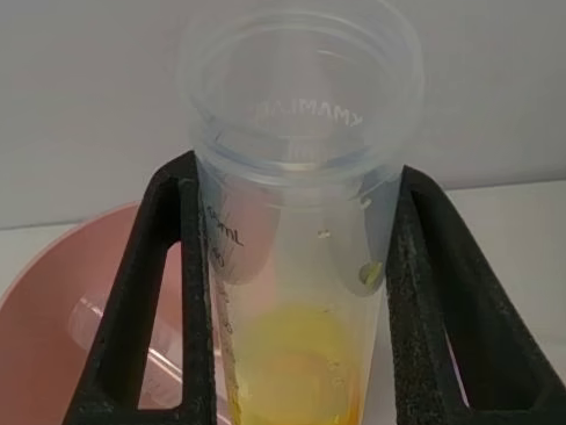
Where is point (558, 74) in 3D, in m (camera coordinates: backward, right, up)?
(-0.385, 0.137, 0.069)

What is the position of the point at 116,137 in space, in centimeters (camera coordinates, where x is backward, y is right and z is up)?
(-39.2, -8.9, 4.0)

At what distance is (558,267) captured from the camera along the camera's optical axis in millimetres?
388

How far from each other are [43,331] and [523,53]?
10.33 inches

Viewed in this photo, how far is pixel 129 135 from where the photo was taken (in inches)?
15.40

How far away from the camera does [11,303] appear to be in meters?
0.304

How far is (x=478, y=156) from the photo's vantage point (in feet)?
1.378

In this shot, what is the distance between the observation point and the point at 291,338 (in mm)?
125

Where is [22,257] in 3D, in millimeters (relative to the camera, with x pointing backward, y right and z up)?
(-421, -151, -26)

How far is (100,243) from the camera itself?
1.098 ft

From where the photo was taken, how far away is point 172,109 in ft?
1.249

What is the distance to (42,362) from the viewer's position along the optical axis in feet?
1.035

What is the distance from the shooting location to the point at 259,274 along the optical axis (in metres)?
0.116

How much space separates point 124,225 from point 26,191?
108 mm
